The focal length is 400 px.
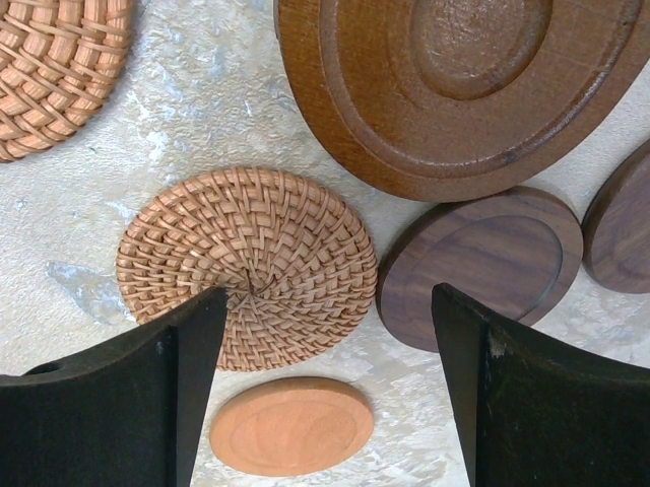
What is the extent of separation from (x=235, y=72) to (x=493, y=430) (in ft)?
0.382

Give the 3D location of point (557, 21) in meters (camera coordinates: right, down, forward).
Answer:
(0.063, -0.063, 0.110)

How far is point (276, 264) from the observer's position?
0.149 meters

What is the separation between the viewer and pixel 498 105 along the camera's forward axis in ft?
0.398

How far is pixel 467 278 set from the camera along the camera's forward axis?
0.166 m

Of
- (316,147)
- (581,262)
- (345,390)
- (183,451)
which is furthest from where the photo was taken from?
(345,390)

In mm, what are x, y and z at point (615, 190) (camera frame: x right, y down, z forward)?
(110, -23, 152)

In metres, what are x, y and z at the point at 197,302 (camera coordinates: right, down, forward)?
(-0.041, 0.016, 0.121)

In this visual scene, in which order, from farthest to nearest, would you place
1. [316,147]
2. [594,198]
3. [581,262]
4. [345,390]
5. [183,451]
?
[345,390] > [581,262] > [594,198] > [316,147] > [183,451]

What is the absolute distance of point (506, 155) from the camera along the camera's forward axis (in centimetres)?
13.1

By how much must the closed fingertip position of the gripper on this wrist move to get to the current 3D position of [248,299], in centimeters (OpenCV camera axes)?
(-3.1, 0.4, 0.7)

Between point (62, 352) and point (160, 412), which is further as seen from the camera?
point (62, 352)

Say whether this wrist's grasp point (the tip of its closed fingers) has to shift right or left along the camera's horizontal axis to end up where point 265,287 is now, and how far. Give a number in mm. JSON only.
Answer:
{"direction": "left", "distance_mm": 24}

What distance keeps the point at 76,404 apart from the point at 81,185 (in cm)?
8.7

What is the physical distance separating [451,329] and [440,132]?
2.44 inches

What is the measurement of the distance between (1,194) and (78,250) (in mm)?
28

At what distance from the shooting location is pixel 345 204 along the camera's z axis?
0.140 m

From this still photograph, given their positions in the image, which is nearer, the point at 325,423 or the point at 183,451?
the point at 183,451

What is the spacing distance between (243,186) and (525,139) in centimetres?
9.3

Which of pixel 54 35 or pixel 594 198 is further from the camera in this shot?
pixel 594 198

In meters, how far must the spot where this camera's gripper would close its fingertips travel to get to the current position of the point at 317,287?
0.009

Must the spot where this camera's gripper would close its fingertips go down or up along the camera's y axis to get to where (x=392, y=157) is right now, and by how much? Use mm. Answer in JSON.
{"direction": "up", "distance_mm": 45}

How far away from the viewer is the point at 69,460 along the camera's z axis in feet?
0.211

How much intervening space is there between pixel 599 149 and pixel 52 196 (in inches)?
7.54

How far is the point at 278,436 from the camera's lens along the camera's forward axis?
220 millimetres

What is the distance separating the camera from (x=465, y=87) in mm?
118

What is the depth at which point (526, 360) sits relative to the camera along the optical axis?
0.078 m
